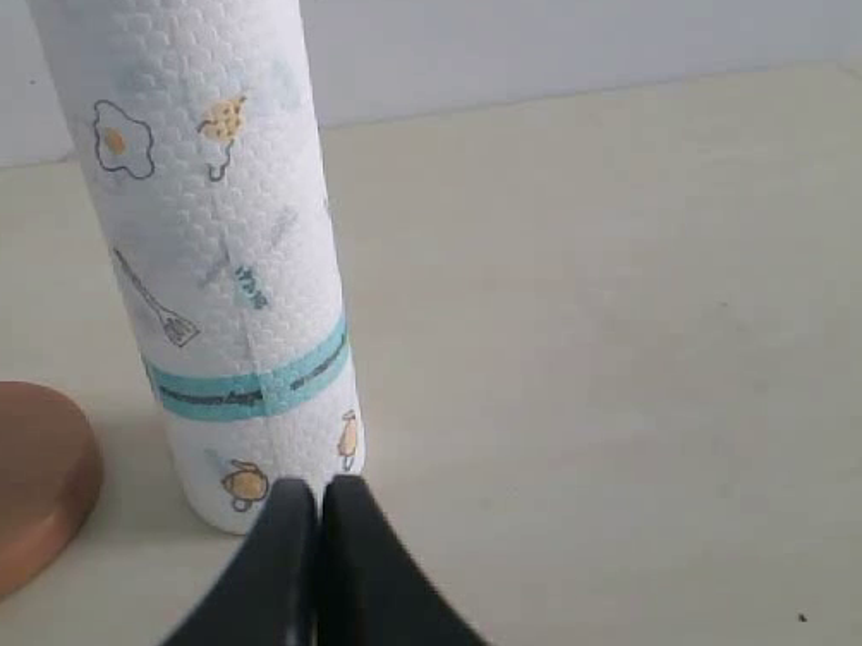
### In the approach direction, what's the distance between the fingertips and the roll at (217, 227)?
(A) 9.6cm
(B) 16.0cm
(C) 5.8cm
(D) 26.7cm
(B)

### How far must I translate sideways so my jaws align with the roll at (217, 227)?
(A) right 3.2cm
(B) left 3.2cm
(B)

